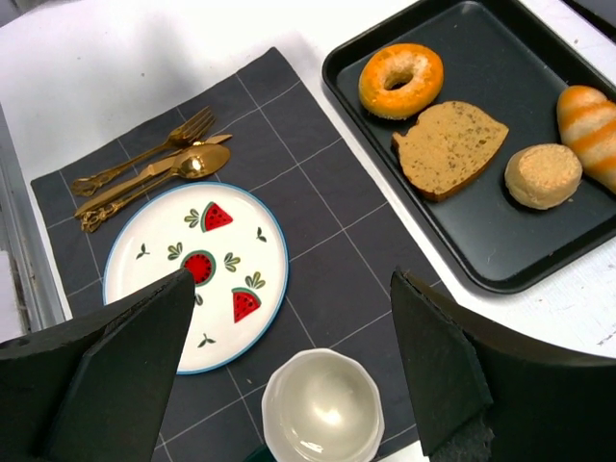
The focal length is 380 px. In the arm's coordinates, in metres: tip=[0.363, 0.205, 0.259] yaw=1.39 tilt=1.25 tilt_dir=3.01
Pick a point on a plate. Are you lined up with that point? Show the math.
Plate: at (210, 228)
Where the gripper would land if lowered vertically: (335, 337)
Error right in the picture ~ -0.138 m
Error up in the picture ~ 0.119 m
Picture right, in the arm's axes = (cos(yaw), sin(yaw)) = (cos(1.39), sin(1.39)) = (0.180, 0.984)
Picture up, in the arm's axes = (-sin(yaw), cos(yaw)) = (-0.984, 0.180)
Move = error right * picture right + error up * picture up = -0.138 * (0.180, 0.984) + 0.119 * (-0.984, 0.180) = (-0.142, -0.114) m
New position = tip + move = (0.363, 0.205) + (-0.142, -0.114) = (0.221, 0.091) m
Length of the move = sqrt((-0.142)**2 + (-0.114)**2) = 0.182 m
Lined up (within 0.02 m)? 0.182 >= 0.02, so no
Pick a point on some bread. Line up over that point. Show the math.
Bread: at (446, 151)
Where the gripper would land if lowered vertically: (335, 337)
Error right in the picture ~ 0.120 m
Error up in the picture ~ 0.184 m
Picture right, in the arm's axes = (cos(yaw), sin(yaw)) = (cos(1.39), sin(1.39)) = (0.180, 0.984)
Picture up, in the arm's axes = (-sin(yaw), cos(yaw)) = (-0.984, 0.180)
Move = error right * picture right + error up * picture up = 0.120 * (0.180, 0.984) + 0.184 * (-0.984, 0.180) = (-0.159, 0.151) m
New position = tip + move = (0.363, 0.205) + (-0.159, 0.151) = (0.204, 0.356) m
Length of the move = sqrt((-0.159)**2 + 0.151**2) = 0.219 m
Lined up before moving (within 0.02 m)? 0.219 >= 0.02, so no
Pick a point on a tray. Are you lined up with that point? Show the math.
Tray: at (510, 66)
Where the gripper would land if lowered vertically: (335, 337)
Error right in the picture ~ 0.210 m
Error up in the picture ~ 0.300 m
Picture right, in the arm's axes = (cos(yaw), sin(yaw)) = (cos(1.39), sin(1.39)) = (0.180, 0.984)
Picture up, in the arm's axes = (-sin(yaw), cos(yaw)) = (-0.984, 0.180)
Move = error right * picture right + error up * picture up = 0.210 * (0.180, 0.984) + 0.300 * (-0.984, 0.180) = (-0.257, 0.261) m
New position = tip + move = (0.363, 0.205) + (-0.257, 0.261) = (0.106, 0.466) m
Length of the move = sqrt((-0.257)**2 + 0.261**2) = 0.366 m
Lined up (within 0.02 m)? 0.366 >= 0.02, so no
